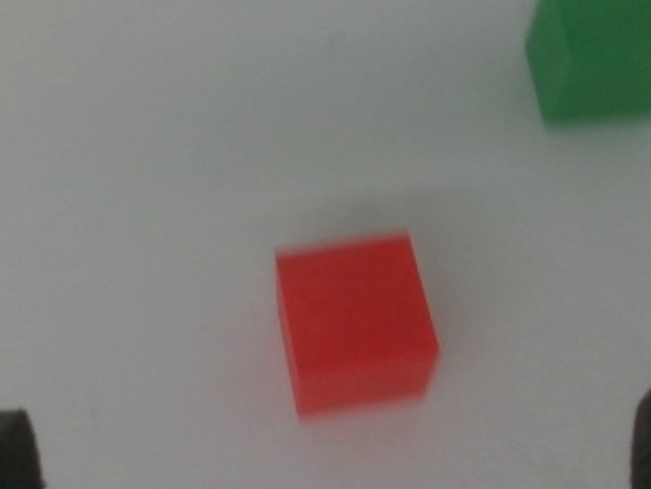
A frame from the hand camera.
If this image were mirrored top-to-bottom, would the green cube seen at x=604, y=43 then be to the left or right of the red cube seen at x=358, y=327? Right
Using column numbers that increase to the right, is the column of the red cube seen at x=358, y=327 the smaller number compared with the green cube seen at x=604, y=43? Yes
